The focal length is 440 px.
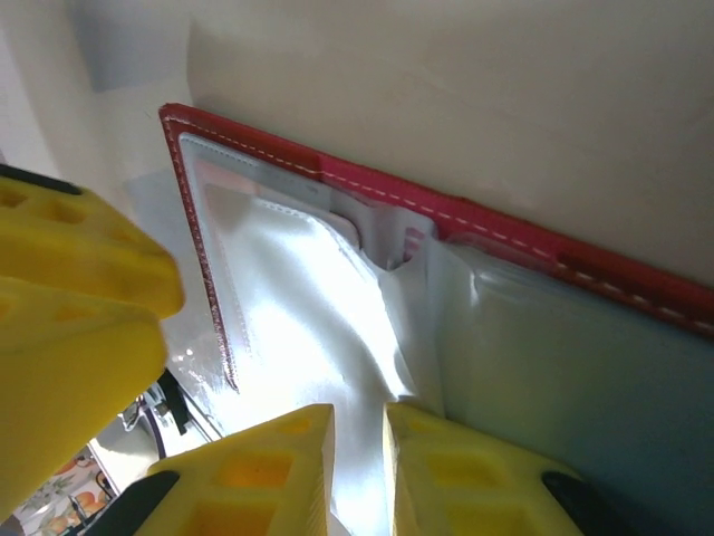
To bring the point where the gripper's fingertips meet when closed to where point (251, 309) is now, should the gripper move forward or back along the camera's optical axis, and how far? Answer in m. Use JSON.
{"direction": "forward", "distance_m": 0.032}

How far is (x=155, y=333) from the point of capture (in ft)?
0.274

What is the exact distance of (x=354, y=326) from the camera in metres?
0.089

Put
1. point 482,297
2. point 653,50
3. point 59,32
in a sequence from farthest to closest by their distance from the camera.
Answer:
point 59,32 > point 482,297 > point 653,50

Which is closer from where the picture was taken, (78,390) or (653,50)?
(653,50)

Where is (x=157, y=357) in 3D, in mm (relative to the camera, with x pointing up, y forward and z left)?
(-17, 85, 38)

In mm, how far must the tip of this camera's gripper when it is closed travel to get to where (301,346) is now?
27

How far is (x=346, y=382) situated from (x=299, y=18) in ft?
0.243

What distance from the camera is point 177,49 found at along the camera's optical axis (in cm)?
9.9

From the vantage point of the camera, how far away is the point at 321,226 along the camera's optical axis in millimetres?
81

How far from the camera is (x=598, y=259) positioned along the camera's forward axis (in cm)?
4.9

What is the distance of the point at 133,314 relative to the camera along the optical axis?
8.0 cm

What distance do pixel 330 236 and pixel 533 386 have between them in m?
0.042

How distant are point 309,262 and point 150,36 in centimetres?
7.1

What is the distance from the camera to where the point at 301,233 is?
87 mm

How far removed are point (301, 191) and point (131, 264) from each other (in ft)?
0.152

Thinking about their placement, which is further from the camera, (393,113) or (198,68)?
(198,68)

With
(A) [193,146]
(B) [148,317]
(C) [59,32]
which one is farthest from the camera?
(C) [59,32]

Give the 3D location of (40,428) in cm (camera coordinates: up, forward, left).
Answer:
(-2.6, 7.0, 5.0)

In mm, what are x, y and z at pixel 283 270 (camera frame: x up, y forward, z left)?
(-1, 100, 16)

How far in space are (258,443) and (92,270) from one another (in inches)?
2.29

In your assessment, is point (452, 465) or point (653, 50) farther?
point (452, 465)

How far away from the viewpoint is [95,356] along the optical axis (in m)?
0.074

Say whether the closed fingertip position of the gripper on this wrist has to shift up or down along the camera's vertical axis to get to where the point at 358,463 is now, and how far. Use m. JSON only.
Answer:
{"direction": "down", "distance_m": 0.019}

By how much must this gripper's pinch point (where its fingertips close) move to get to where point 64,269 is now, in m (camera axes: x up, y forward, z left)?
(0.033, 0.003, 0.066)

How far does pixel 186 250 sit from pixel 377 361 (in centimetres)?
9.7

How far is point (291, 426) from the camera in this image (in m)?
0.080
